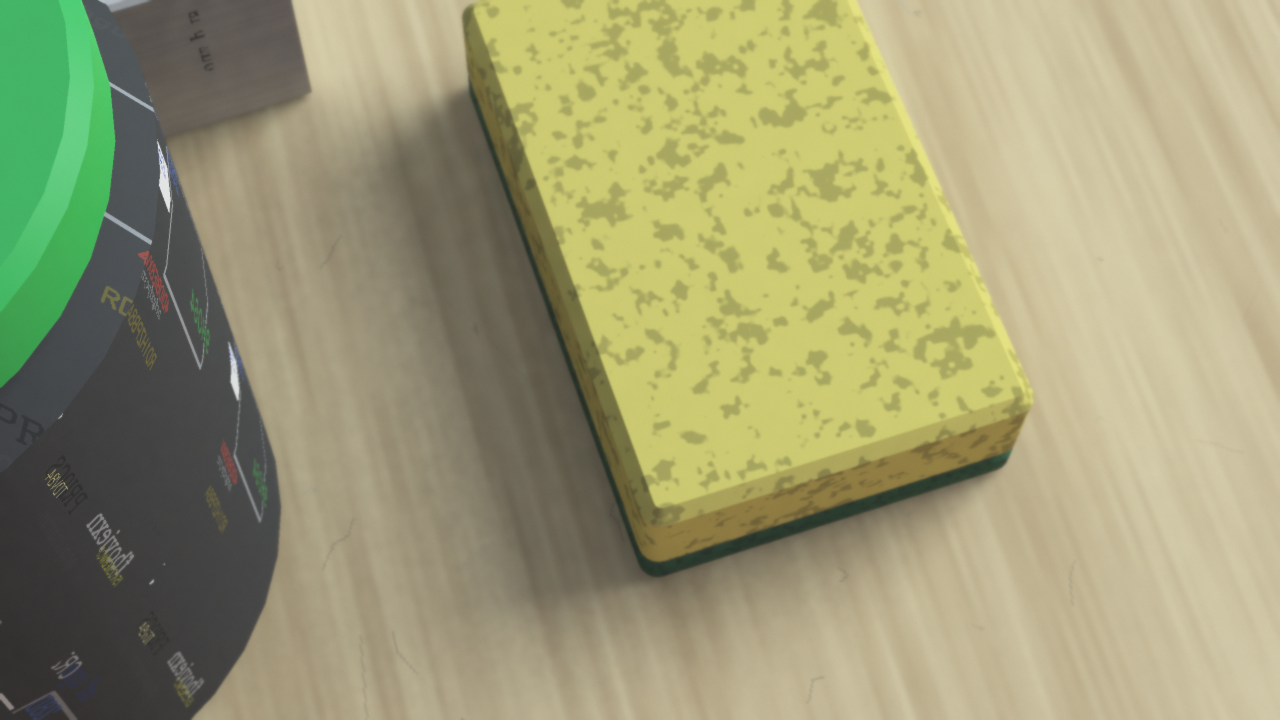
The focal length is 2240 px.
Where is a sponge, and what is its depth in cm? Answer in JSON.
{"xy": [741, 263], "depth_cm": 33.5}
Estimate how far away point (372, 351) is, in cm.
35.5
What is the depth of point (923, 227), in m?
0.338
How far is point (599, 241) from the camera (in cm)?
33.6
